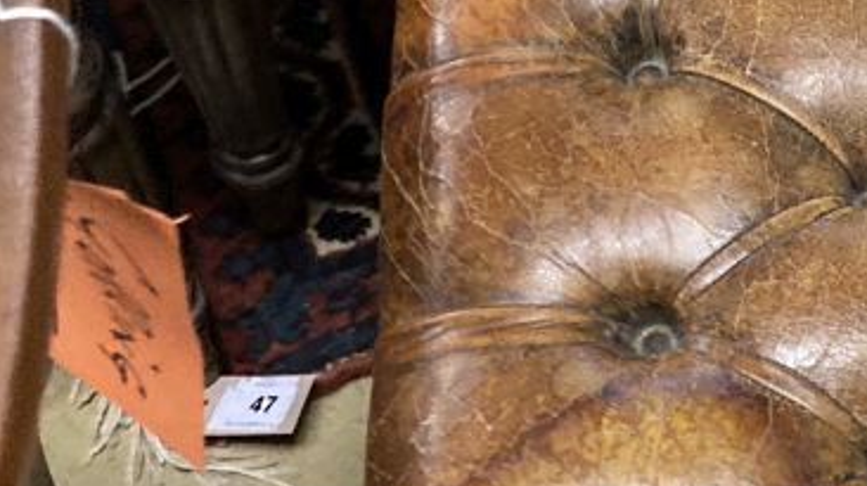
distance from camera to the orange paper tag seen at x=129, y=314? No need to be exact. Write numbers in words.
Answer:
four feet
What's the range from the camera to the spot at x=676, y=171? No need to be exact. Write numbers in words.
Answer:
four feet
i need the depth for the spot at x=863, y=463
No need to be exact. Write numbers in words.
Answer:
four feet
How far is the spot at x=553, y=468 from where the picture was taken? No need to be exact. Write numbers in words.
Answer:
four feet
